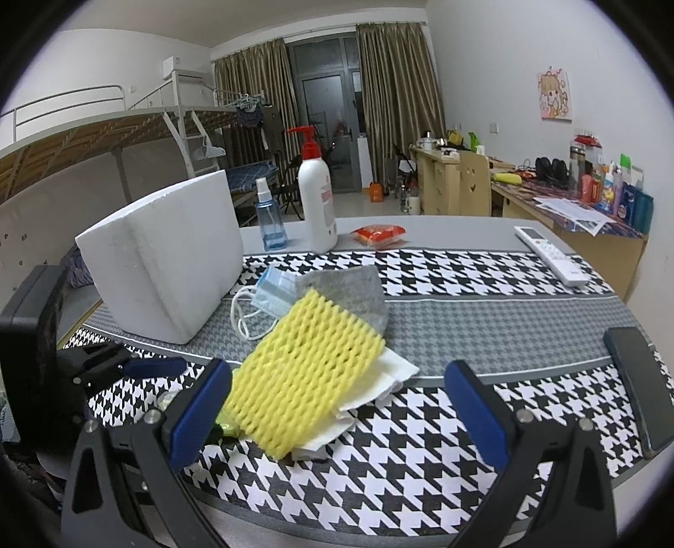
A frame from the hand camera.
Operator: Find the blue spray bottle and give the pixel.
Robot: 270,215
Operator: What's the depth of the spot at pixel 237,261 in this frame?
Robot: The spot at pixel 237,261 sits about 0.352m away.
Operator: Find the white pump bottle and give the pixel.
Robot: 316,202
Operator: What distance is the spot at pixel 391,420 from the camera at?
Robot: About 0.165m from the camera.
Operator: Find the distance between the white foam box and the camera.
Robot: Somewhere near 0.221m.
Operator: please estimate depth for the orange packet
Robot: 0.383m or so.
